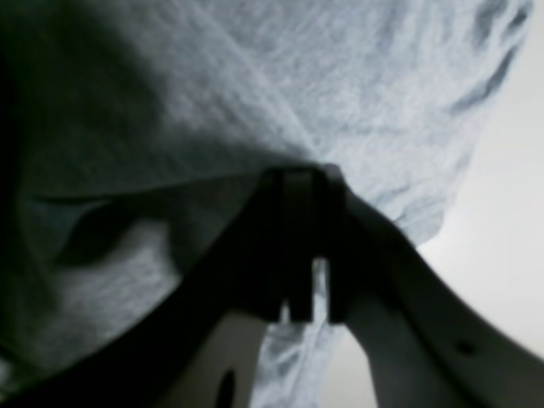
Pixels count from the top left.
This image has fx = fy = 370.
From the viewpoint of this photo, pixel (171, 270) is 131 millimeters away.
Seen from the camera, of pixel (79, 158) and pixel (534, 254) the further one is pixel (534, 254).
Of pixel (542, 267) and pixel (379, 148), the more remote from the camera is pixel (542, 267).
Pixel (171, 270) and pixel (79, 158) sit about 45 millimeters from each other.
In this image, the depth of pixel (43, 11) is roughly 102 millimeters.
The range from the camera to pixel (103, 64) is 108 millimeters.
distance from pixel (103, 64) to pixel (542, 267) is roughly 493 millimeters
